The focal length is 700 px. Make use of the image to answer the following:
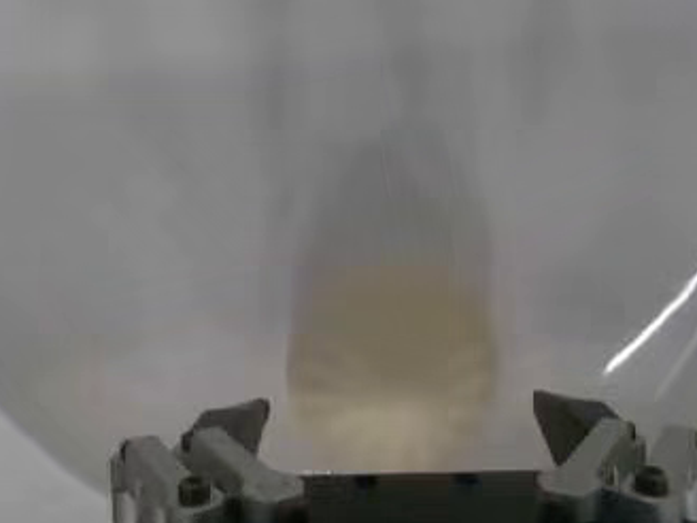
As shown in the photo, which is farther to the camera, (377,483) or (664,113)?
(664,113)

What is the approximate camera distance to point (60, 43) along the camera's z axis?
24.9cm

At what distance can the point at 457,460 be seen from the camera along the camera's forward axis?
0.283 meters

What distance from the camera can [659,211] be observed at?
282 mm

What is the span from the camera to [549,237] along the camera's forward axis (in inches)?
11.18

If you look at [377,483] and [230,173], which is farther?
[230,173]

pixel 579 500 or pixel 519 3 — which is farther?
pixel 519 3

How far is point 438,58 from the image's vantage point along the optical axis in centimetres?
27.2

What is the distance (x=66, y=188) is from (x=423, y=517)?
175 millimetres

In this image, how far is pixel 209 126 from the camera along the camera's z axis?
10.35 inches

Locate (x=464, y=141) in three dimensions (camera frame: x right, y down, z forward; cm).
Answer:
(4.6, -4.8, 27.7)

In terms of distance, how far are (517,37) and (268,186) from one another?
0.114 meters

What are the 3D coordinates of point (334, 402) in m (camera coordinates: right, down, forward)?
(-0.005, 0.056, 0.277)

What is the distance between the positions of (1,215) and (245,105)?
0.306 ft

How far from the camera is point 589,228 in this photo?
0.284 m

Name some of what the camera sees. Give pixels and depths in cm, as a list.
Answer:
- baozi (392, 347): 27.8 cm

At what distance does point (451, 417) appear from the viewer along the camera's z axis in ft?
0.927

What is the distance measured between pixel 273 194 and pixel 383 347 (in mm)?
74
